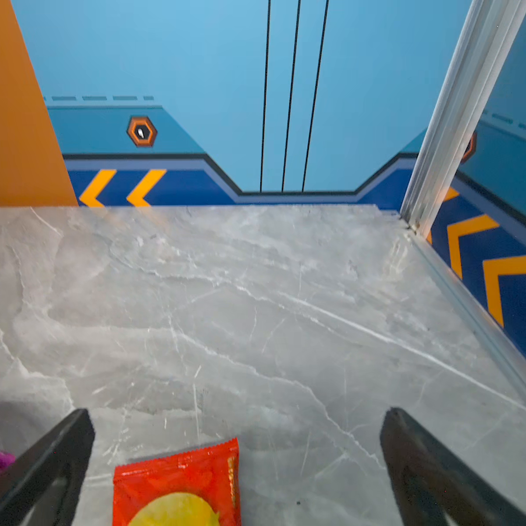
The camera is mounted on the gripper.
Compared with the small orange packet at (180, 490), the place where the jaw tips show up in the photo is higher.
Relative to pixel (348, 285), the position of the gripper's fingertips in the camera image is lower.
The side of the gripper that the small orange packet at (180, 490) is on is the left.
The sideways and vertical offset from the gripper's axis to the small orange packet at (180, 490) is 1.5 inches to the left and 4.8 inches down.
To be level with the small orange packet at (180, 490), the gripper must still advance 1.7 inches.
